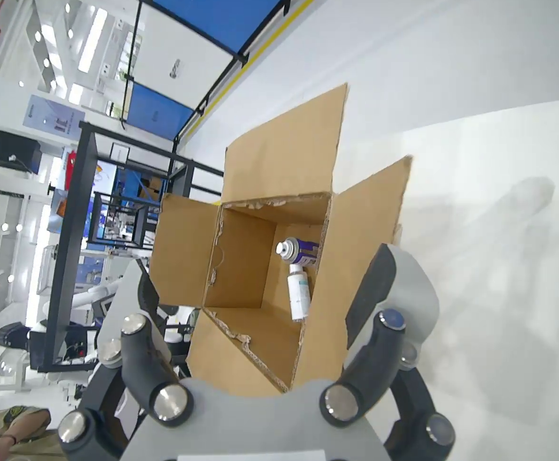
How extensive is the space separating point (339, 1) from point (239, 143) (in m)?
1.410

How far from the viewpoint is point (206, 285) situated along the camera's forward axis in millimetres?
479

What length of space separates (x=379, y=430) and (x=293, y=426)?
38.0 centimetres

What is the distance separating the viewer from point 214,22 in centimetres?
161.3

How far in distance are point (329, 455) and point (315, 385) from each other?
0.015m

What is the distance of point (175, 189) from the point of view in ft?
3.286

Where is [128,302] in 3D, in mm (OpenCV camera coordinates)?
(-59, 29, 85)

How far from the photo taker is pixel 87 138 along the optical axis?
2.088 feet

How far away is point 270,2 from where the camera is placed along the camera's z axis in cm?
144.6

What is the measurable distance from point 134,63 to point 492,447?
10.245ft

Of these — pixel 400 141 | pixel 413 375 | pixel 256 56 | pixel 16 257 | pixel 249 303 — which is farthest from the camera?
pixel 16 257

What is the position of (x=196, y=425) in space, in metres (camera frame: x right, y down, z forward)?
(-0.020, 0.047, 0.051)

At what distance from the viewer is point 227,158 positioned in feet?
1.526

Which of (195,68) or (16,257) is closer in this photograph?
(195,68)

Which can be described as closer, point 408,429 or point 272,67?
point 408,429

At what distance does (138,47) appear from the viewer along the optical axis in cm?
198.0

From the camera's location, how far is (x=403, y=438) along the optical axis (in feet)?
0.213

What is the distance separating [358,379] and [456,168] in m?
0.329

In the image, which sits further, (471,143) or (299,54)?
(299,54)

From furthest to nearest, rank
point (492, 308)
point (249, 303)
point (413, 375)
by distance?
point (249, 303) → point (492, 308) → point (413, 375)

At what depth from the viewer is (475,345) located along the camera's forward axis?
0.811 feet

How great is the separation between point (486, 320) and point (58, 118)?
12.723ft

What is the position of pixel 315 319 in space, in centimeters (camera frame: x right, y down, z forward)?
(3.7, 9.5, 23.7)
